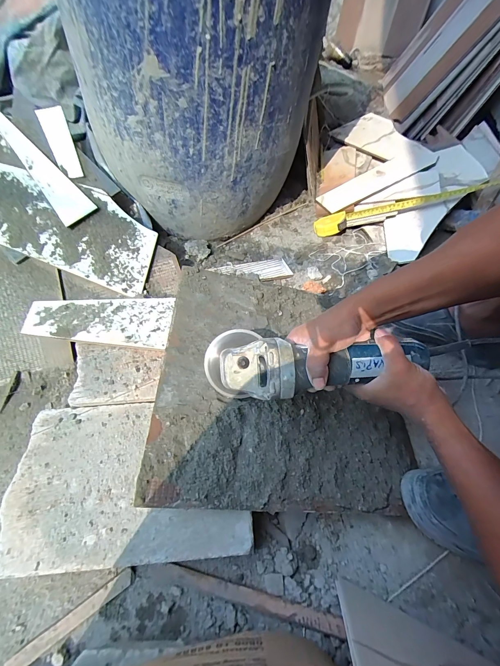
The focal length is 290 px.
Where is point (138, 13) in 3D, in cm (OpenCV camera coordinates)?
(-15.9, -45.4, 41.4)

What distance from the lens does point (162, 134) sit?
0.527 m

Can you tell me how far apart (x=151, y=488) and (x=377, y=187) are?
86.2 cm

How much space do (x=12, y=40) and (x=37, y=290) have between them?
654 mm

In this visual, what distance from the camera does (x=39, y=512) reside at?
0.361 meters

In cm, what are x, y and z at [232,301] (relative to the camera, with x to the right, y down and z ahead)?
(-3.3, -5.8, 53.7)

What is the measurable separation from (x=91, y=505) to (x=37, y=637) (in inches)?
5.92

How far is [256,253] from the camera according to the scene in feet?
2.424

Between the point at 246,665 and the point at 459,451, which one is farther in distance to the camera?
the point at 459,451

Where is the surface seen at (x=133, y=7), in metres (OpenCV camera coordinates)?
(-0.165, -0.461, 0.413)

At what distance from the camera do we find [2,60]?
0.727m

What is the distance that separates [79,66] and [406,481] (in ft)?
2.849

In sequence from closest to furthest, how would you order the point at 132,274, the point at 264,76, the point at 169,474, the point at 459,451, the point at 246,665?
1. the point at 246,665
2. the point at 459,451
3. the point at 169,474
4. the point at 264,76
5. the point at 132,274

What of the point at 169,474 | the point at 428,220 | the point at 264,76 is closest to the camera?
the point at 169,474

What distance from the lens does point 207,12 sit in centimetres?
40.5

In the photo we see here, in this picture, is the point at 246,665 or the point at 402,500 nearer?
the point at 246,665

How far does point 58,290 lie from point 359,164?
2.904 feet

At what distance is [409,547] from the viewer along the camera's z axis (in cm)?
39.4

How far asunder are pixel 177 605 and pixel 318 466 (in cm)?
24.6

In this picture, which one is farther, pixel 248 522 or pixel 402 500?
pixel 402 500

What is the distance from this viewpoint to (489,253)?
303 millimetres

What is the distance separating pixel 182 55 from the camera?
1.457 ft

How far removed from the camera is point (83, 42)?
1.580 feet
